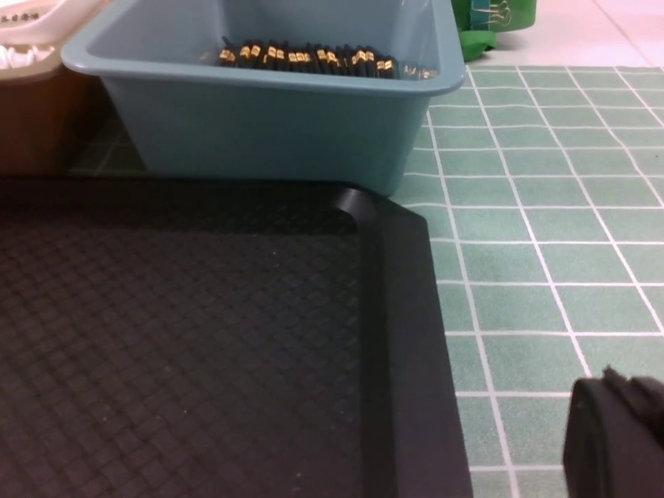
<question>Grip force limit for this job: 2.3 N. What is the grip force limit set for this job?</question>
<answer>2.3 N</answer>
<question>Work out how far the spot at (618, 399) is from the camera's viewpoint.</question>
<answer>About 0.095 m</answer>
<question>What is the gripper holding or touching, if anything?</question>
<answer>Nothing that can be seen.</answer>
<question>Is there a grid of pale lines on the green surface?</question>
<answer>Yes, pale lines cross the green surface in a grid.</answer>
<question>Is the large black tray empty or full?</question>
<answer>The part in view is empty.</answer>
